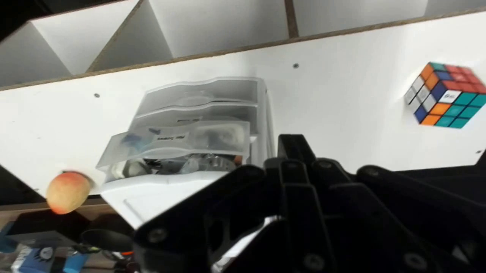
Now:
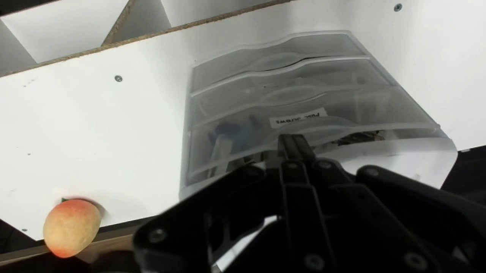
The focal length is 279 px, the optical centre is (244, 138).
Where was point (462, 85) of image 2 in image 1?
[365, 123]
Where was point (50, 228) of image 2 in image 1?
[51, 192]
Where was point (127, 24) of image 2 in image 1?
[112, 51]
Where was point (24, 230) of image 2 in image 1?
[36, 189]
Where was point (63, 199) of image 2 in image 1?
[63, 171]
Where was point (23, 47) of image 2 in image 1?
[48, 45]
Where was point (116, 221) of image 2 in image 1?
hidden
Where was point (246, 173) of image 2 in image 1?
on the gripper
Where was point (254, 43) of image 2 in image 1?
[192, 81]
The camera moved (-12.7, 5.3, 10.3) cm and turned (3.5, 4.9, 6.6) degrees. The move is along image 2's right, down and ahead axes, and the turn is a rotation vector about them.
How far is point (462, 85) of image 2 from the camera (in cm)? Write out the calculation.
Match in image 1: (365, 123)
Lens distortion: small
Corrected for the turn = (365, 123) rotated by (-3.5, -4.9, -6.6) degrees = (336, 128)
Disparity in x = 336 - 462 = -126 px
Pixels from centre = 336 - 244 = 92 px
Depth = (focal length * move right - pixels from centre * move ahead) / disparity = (279 * (-12.7) - 92 * 10.3) / (-126) = (-3543.3 - 947.6) / (-126) = -4490.9 / (-126) = 35.6 cm
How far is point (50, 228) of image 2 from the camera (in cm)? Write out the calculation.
Match in image 1: (51, 192)
Lens distortion: small
Corrected for the turn = (51, 192) rotated by (-3.5, -4.9, -6.6) degrees = (19, 239)
Disparity in x = 19 - 50 = -31 px
Pixels from centre = 19 - 244 = -225 px
Depth = (focal length * move right - pixels from centre * move ahead) / disparity = (279 * (-12.7) - (-225) * 10.3) / (-31) = (-3543.3 - (-2317.5)) / (-31) = -1225.8 / (-31) = 39.5 cm
